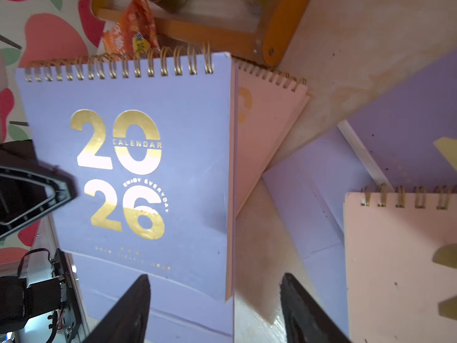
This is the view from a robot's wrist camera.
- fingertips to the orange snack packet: 12 cm to the left, then 11 cm up, then 27 cm forward
